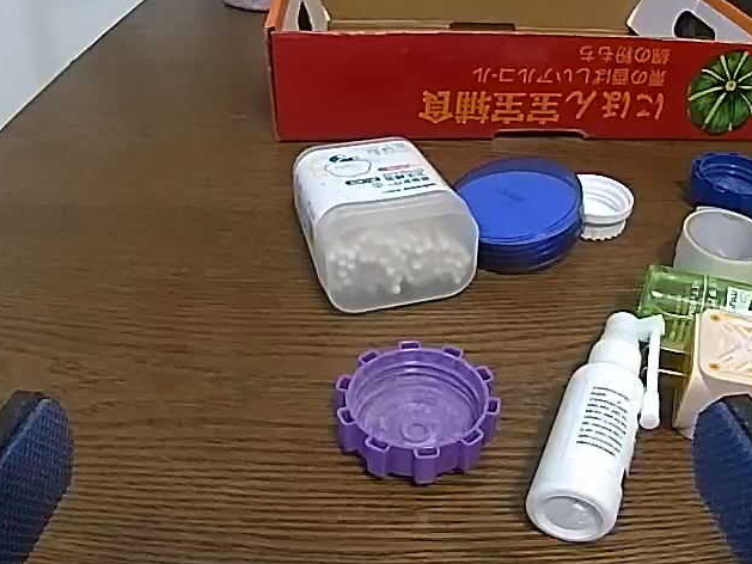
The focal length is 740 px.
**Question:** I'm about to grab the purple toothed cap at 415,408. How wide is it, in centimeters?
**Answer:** ~5.3 cm

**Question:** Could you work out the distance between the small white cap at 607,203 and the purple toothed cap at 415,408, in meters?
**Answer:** ~0.167 m

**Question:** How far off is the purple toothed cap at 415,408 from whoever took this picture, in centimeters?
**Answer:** ~23.8 cm

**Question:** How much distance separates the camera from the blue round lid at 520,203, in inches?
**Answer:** ~13.0 in

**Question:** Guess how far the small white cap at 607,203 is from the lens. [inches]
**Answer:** ~13.9 in

